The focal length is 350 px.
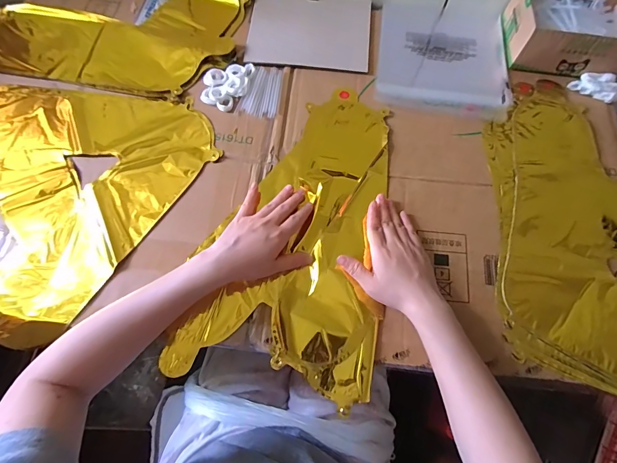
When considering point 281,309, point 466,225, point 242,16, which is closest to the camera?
point 281,309

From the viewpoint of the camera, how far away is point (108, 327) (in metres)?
0.35

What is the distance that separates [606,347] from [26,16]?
997 mm

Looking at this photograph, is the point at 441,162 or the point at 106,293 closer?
the point at 106,293

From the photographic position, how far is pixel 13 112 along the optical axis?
1.728ft

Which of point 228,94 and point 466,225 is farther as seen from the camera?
point 228,94

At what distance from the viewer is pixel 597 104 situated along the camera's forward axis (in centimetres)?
53.5

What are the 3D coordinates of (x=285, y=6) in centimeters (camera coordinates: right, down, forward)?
(-4.0, -39.5, 60.9)

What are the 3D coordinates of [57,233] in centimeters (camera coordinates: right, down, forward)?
(-33.1, 0.2, 45.8)

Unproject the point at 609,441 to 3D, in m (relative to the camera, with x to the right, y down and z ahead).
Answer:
(0.668, 0.467, 0.769)

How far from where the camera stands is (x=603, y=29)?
0.52m

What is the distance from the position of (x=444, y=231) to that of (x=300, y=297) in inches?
8.31

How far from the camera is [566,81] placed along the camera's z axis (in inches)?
21.91

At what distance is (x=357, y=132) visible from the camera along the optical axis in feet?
1.67

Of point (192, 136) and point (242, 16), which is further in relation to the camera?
point (242, 16)

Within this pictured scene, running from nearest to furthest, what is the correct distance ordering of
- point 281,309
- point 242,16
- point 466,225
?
point 281,309 < point 466,225 < point 242,16

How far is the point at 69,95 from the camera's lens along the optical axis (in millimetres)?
532

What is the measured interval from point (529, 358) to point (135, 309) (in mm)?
454

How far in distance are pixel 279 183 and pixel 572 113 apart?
46.2 centimetres

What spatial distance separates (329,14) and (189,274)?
1.668ft

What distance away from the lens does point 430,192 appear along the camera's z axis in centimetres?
48.1

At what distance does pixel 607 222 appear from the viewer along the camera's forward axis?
18.15 inches

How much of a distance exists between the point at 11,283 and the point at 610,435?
1168 mm
